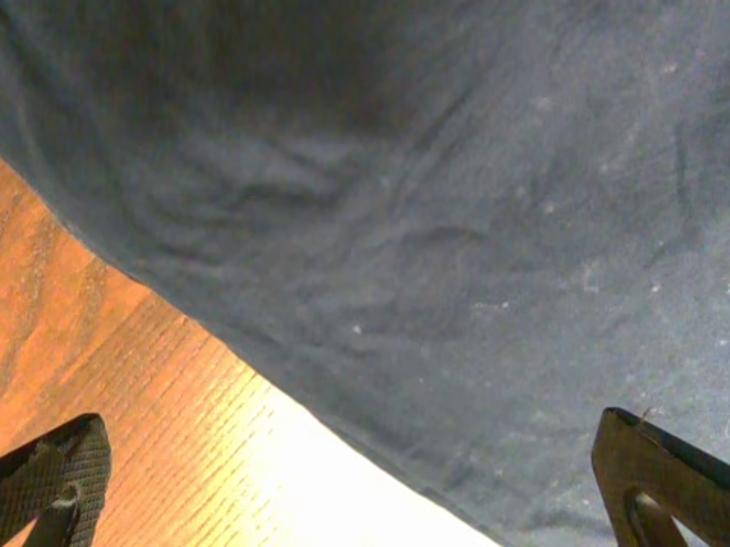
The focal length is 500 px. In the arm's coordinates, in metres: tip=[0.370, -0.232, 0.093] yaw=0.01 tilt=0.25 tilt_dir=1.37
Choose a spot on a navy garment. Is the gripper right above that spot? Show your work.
Navy garment: at (478, 202)
Where the gripper would land: (334, 316)
Error right in the picture ≈ 0.052 m
Error up in the picture ≈ 0.043 m
Picture right, in the arm's axes = (cos(yaw), sin(yaw)) = (cos(0.01), sin(0.01)) = (1.000, 0.010)
Picture up, in the arm's axes = (-sin(yaw), cos(yaw)) = (-0.010, 1.000)
Move = error right × picture right + error up × picture up = 0.052 × (1.000, 0.010) + 0.043 × (-0.010, 1.000) = (0.052, 0.044) m
Target = tip + move = (0.370, -0.232) + (0.052, 0.044) = (0.422, -0.188) m
Distance to move = √(0.052² + 0.044²) = 0.068 m
Lined up (within 0.02 m)? 0.068 ≥ 0.02, so no
